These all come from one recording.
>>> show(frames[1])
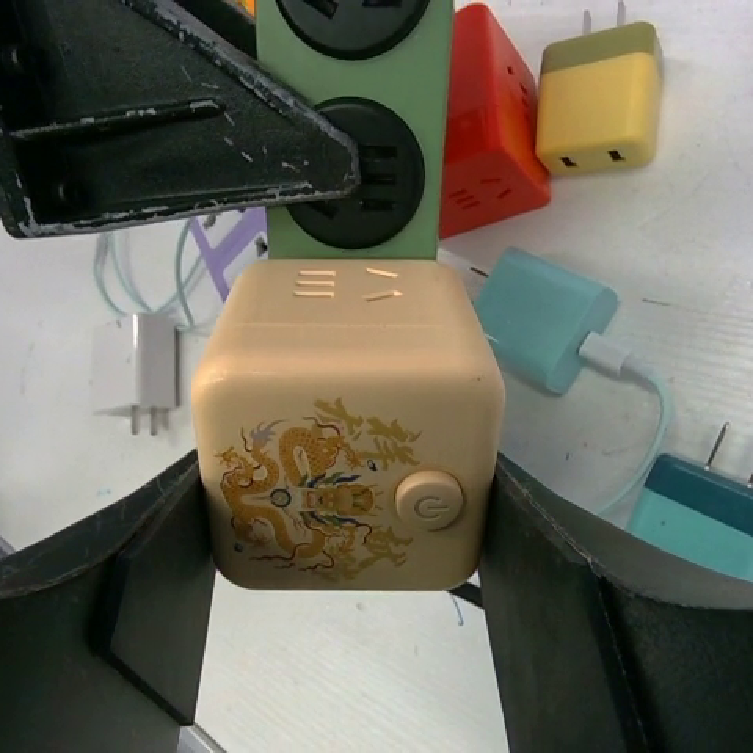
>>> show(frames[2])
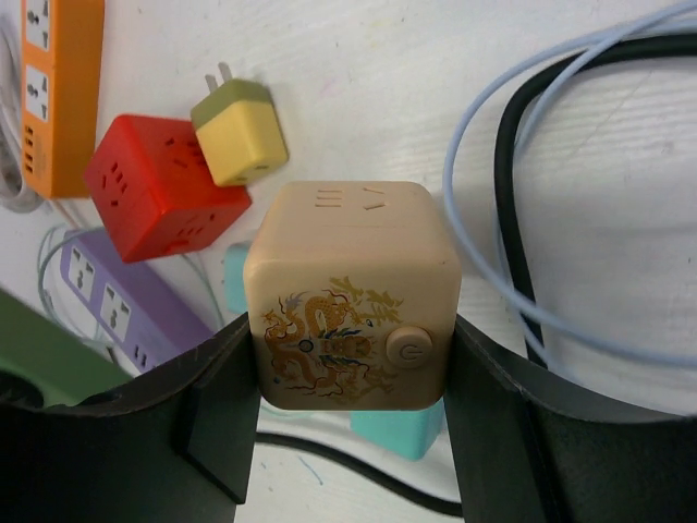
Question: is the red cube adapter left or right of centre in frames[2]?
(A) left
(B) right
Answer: A

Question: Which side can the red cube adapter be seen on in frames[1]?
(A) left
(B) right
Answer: B

